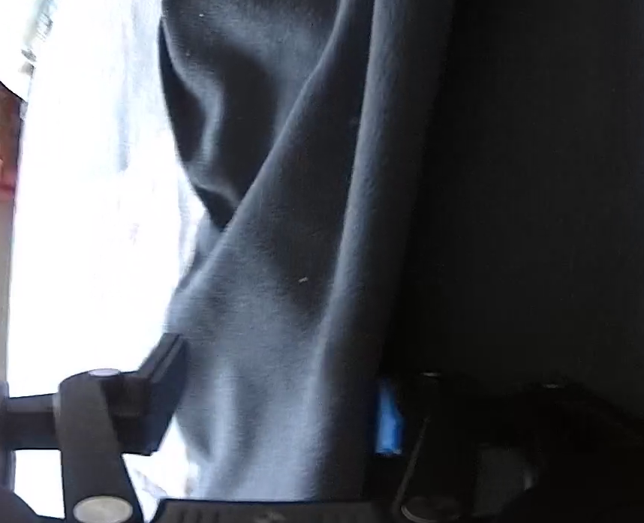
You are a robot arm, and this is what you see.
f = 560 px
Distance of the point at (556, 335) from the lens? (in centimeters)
10.7
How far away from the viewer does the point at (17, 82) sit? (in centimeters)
136.8
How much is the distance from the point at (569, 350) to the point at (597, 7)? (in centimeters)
7.0
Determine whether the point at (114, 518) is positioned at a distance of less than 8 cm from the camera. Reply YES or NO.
YES
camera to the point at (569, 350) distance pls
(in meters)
0.104
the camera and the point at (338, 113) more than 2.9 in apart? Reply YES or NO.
YES
